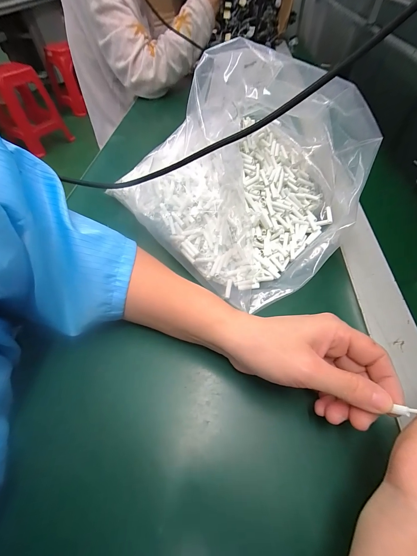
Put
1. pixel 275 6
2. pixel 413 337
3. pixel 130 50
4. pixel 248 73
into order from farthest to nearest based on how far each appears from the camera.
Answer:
pixel 275 6, pixel 130 50, pixel 248 73, pixel 413 337

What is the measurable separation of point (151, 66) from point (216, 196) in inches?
19.82

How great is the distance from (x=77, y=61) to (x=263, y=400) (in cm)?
93.4

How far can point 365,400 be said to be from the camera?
157mm

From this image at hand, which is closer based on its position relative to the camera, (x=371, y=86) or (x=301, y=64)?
(x=301, y=64)

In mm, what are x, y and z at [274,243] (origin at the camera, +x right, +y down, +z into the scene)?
(80, -42, 297)

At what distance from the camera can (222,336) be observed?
19.0cm

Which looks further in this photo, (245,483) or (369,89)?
(369,89)

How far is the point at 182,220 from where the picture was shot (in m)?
0.285

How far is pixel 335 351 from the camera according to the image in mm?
180

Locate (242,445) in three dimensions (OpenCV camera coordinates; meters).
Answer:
(0.032, 0.158, 0.232)

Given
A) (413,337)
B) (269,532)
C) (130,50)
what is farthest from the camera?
(130,50)

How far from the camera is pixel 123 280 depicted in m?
0.216

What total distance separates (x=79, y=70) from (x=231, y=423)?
0.943m

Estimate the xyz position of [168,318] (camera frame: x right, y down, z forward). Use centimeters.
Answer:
(-3.4, 3.5, 21.1)

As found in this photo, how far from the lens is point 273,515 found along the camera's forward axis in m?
0.190

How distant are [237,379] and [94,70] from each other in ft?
2.850

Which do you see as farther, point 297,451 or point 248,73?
point 248,73

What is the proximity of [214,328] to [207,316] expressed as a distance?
1.1 cm

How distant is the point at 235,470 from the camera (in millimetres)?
222

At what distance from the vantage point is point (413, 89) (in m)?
1.036

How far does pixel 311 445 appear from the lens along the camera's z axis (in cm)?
20.0

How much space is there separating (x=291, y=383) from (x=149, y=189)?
26.7cm
